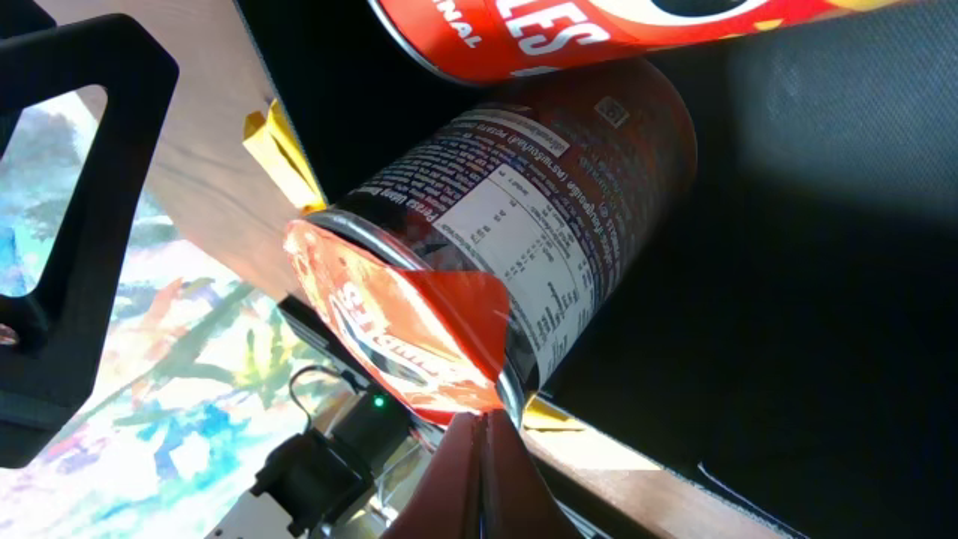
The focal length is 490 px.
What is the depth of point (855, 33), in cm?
10.6
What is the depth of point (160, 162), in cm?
59.2
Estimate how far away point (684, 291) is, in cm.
16.0
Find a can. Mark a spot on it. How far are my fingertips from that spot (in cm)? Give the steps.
Where the fingertips would meet: at (473, 445), depth ≈ 9.5 cm
Can: at (460, 262), depth ≈ 9.8 cm
Forward = object depth - fingertip depth = 9.8 - 9.5 = 0.3 cm
Right of the fingertips ≈ -0.3 cm
Down from the fingertips ≈ -3.6 cm
Straight-line distance = sqrt(forward^2 + right^2 + down^2) = sqrt(0.3^2 + (-0.3)^2 + (-3.6)^2) = 3.6 cm
